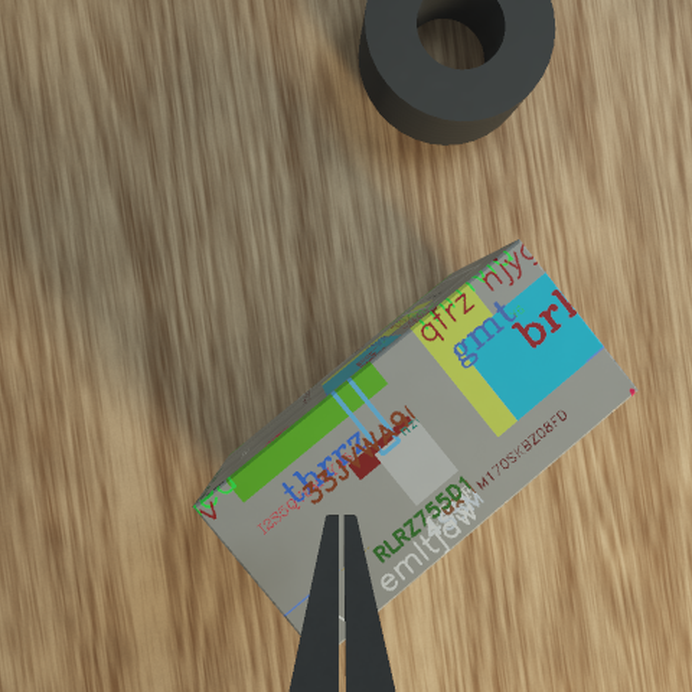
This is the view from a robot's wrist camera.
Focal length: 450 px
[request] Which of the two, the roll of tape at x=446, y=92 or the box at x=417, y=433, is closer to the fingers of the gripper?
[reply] the box
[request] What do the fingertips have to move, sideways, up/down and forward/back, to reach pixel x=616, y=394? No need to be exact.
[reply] right: 74 mm / up: 15 mm / forward: 33 mm
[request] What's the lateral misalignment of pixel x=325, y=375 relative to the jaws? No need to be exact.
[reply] left: 6 mm
